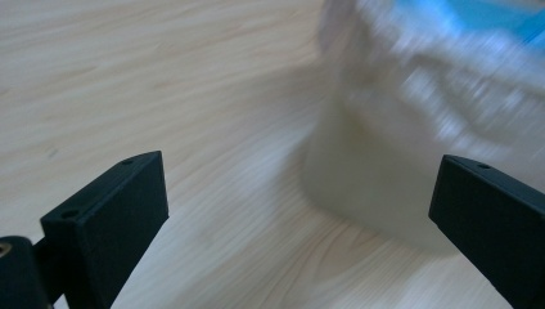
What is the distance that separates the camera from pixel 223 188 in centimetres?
21.7

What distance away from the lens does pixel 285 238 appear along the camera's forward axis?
20.0 cm

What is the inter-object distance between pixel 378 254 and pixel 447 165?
14.0cm

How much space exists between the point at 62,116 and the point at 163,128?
3.36 inches

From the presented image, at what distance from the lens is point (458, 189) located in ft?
0.265

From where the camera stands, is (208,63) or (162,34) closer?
(208,63)

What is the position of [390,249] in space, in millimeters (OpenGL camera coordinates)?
(87, -70, -207)

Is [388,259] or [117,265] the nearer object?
[117,265]

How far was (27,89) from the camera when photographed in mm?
249

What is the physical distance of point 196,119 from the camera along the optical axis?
0.256 m

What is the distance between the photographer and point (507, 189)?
2.65 inches

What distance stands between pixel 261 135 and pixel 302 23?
217mm

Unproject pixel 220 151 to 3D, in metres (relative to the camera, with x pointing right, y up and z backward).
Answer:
(-0.044, 0.003, -0.238)

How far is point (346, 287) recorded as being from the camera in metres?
0.186

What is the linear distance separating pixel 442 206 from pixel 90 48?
0.348 meters

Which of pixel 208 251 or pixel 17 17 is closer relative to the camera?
pixel 208 251

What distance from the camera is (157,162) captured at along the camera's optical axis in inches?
3.22

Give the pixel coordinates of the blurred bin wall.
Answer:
(379,174)
